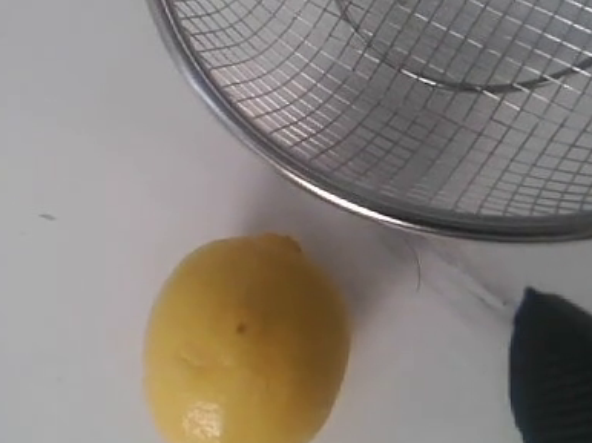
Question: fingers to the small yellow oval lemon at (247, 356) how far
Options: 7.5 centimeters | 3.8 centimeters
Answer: 7.5 centimeters

